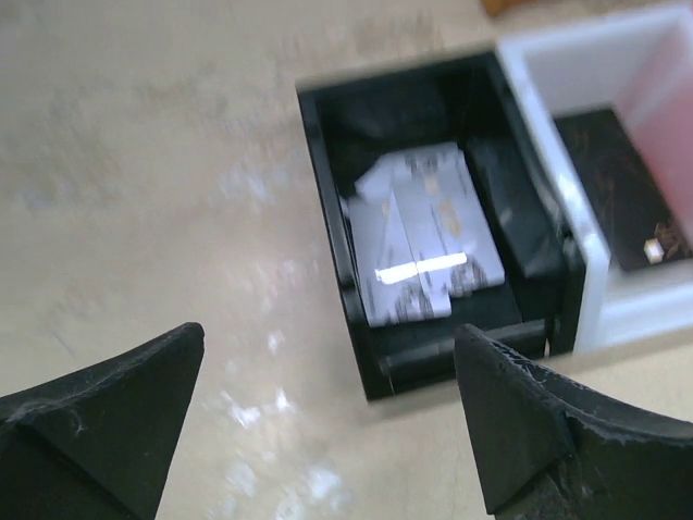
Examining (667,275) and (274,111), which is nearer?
(667,275)

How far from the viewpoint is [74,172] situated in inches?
12.90

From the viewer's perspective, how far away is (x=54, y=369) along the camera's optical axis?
279 mm

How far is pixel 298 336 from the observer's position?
0.28m

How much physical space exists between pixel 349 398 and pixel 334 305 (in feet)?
0.20

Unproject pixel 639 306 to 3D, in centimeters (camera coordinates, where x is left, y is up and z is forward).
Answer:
(-16.1, -2.5, 22.7)

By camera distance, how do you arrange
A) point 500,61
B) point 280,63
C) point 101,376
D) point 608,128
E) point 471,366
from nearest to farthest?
point 101,376 → point 471,366 → point 500,61 → point 608,128 → point 280,63

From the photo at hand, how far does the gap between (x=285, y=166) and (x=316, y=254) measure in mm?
74

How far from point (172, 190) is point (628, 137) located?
33.4 cm

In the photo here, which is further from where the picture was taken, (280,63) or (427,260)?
(280,63)

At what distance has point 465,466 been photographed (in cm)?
24.8

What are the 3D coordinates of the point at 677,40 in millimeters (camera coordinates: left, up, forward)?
(-199, 132, 251)

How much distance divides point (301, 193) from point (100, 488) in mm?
244

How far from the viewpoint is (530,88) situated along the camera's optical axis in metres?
0.24

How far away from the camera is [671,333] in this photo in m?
0.26

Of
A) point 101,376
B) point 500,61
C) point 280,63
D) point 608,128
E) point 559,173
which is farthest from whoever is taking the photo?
point 280,63

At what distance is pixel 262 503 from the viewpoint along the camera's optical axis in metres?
0.25

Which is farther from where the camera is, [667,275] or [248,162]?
[248,162]

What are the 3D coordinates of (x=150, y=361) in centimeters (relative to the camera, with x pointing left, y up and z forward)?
(5.0, -2.6, 10.9)

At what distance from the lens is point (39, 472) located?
0.231 ft

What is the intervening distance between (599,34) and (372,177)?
160 mm

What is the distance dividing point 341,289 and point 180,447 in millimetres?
152

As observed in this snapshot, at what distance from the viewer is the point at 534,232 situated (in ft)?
0.75
